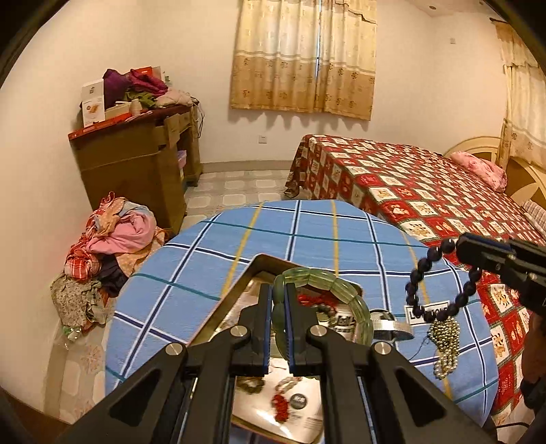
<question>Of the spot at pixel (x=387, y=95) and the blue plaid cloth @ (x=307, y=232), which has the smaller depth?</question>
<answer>The blue plaid cloth @ (x=307, y=232).</answer>
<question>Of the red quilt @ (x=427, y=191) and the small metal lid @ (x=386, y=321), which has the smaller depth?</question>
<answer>The small metal lid.</answer>
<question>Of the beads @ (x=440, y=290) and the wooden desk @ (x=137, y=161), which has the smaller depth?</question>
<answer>The beads.</answer>
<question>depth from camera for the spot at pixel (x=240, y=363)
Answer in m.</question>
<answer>0.065 metres.</answer>
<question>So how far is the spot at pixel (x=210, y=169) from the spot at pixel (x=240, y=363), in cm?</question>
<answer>231.5 centimetres.</answer>
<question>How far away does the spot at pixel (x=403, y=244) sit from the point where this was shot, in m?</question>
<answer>0.364 metres.</answer>
